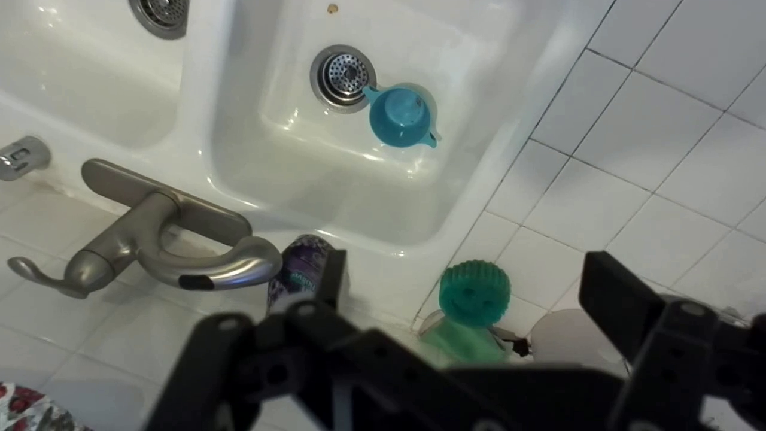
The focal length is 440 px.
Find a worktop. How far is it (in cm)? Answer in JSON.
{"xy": [605, 203], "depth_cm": 54.5}
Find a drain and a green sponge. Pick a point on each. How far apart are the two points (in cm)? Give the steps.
Drain: at (349, 73), depth: about 71.2 cm
Green sponge: at (474, 295), depth: about 60.2 cm
Gap across the image: about 38.6 cm
Depth gap = 71.2 - 60.2 = 11.0 cm
Total distance = sqrt(gap across the image^2 + depth gap^2) = sqrt(38.6^2 + 11.0^2) = 40.1 cm
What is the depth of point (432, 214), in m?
0.678
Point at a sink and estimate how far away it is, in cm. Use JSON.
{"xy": [206, 84], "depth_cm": 59.5}
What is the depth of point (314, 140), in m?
0.781
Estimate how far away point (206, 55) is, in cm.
57.6
